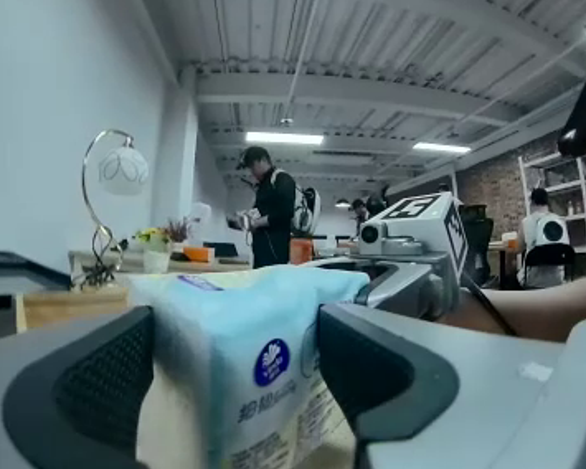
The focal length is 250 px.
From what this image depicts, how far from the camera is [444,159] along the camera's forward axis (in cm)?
467.6

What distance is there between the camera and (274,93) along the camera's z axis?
8.476 ft

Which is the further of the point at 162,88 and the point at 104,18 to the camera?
the point at 162,88

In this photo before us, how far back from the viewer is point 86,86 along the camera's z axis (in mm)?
897

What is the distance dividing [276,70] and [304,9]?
3.088 feet

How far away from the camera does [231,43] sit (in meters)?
2.07

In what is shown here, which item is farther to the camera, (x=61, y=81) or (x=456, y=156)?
(x=456, y=156)

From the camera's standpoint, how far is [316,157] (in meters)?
4.43

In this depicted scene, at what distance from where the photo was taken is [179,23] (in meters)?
1.68

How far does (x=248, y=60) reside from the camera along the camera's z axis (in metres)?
2.37

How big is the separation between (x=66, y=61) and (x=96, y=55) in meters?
0.29

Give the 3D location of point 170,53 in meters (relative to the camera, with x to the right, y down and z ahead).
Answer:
(-1.112, -1.748, 1.810)

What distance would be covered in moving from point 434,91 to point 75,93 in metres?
3.89

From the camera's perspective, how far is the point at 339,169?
4600 millimetres

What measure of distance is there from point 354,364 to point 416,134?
5.04 metres

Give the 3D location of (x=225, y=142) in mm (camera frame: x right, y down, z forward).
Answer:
(-1097, -1532, 3860)

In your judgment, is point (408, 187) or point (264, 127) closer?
point (264, 127)

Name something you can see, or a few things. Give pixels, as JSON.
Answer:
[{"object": "pack", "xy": [253, 410]}]
